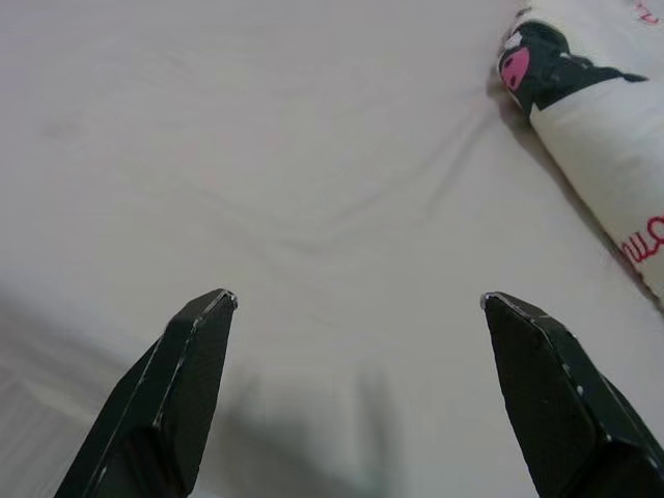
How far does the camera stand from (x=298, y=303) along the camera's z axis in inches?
11.15

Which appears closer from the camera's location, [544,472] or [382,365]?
[544,472]

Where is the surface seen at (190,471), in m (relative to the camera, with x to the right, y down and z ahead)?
(-0.027, 0.042, 0.078)

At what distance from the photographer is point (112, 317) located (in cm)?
27.2

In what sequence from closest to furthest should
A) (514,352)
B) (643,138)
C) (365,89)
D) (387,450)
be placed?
(514,352) < (387,450) < (643,138) < (365,89)

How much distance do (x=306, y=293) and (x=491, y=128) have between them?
0.902 ft

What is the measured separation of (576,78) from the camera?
1.253 ft

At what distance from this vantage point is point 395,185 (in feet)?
1.20

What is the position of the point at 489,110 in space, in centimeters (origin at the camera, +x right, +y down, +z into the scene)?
(16.6, -14.5, 45.0)

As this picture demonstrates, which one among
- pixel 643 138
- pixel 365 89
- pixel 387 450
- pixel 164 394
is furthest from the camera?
pixel 365 89

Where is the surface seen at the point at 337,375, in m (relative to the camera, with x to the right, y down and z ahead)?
(0.002, 0.078, 0.257)

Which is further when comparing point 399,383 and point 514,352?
point 399,383

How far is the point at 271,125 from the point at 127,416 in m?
0.36

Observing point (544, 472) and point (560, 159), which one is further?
point (560, 159)

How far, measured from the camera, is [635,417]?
0.07 meters

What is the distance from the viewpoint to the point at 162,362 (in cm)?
7.6

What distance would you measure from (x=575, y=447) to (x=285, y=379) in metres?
0.20

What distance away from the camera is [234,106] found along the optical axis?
15.94 inches

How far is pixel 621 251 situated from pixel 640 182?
0.06 metres

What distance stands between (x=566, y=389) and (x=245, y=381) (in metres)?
0.21

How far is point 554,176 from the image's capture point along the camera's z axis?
0.40m

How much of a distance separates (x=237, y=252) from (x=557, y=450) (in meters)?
0.25

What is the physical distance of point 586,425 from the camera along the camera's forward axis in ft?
0.22
